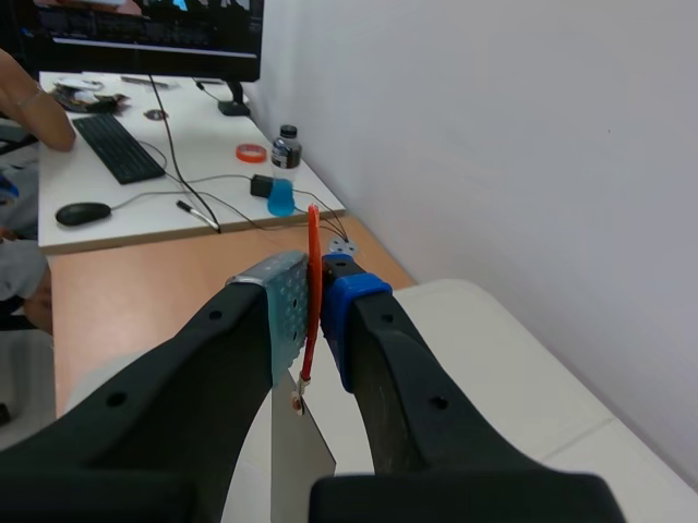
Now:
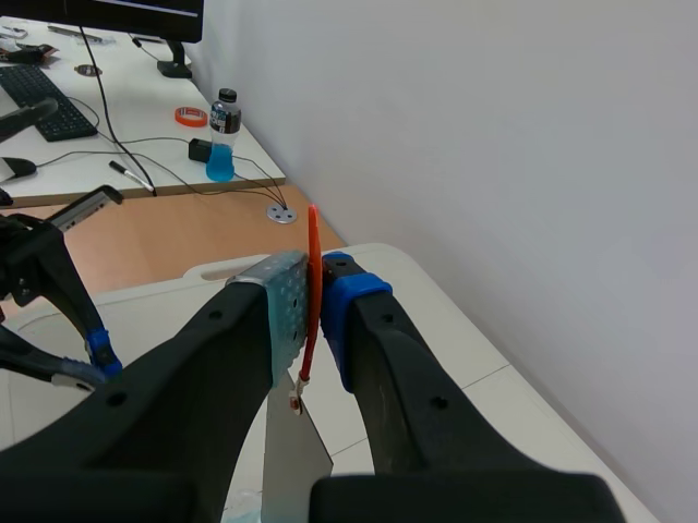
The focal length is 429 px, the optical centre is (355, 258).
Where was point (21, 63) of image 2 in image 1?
[98, 113]
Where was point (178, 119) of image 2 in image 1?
[239, 156]
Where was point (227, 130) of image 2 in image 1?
[288, 165]
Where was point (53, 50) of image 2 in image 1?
[125, 98]
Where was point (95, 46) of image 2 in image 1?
[162, 92]
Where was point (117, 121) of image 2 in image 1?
[182, 161]
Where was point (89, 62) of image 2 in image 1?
[157, 107]
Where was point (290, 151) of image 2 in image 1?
[350, 183]
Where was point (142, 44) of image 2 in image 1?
[204, 86]
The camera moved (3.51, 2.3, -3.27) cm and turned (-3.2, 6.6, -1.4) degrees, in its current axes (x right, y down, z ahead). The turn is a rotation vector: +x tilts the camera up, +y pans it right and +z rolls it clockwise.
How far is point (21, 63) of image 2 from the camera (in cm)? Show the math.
Same point in image 1: (98, 113)
Lens distortion: small
Corrected for the turn = (98, 113) rotated by (3.2, -6.6, 1.4) degrees = (23, 65)
Parallax in x = 23 - 21 = 2 px, too small to triangulate
Depth: about 121.3 cm
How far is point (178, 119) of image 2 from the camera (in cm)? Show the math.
Same point in image 1: (239, 156)
Lens distortion: small
Corrected for the turn = (239, 156) rotated by (3.2, -6.6, 1.4) degrees = (185, 122)
Parallax in x = 185 - 178 = 7 px, too small to triangulate
Depth: about 124.1 cm
